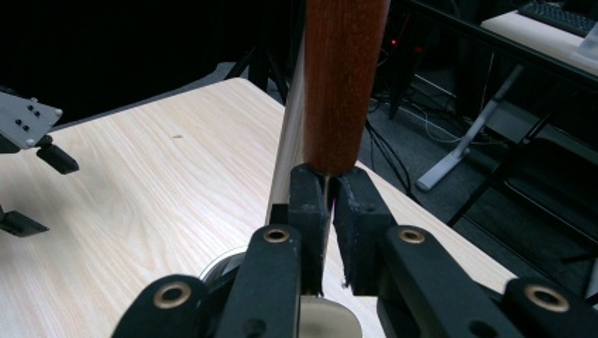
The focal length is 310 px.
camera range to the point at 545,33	119.8cm
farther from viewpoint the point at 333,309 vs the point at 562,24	the point at 562,24
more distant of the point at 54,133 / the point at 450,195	the point at 450,195
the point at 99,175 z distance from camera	46.3cm
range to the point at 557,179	115.6cm
